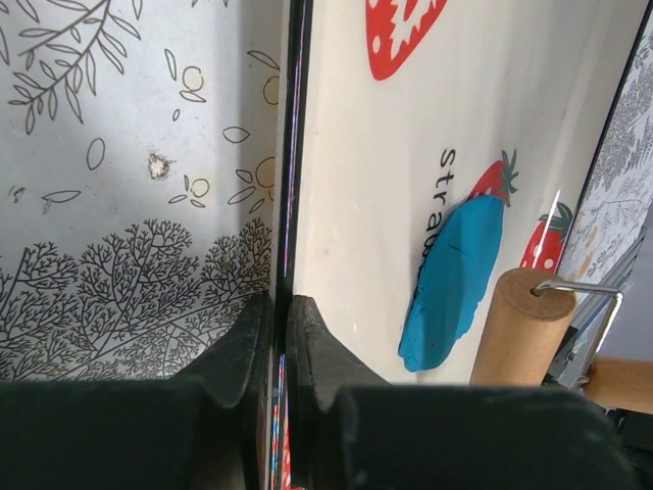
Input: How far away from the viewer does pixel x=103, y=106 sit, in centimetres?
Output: 9.5 cm.
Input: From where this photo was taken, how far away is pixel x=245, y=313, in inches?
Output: 4.6 in.
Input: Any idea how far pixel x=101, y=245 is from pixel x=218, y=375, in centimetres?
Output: 5.3 cm.
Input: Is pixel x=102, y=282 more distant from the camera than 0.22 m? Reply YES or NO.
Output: NO.
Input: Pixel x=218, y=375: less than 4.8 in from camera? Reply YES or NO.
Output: YES.
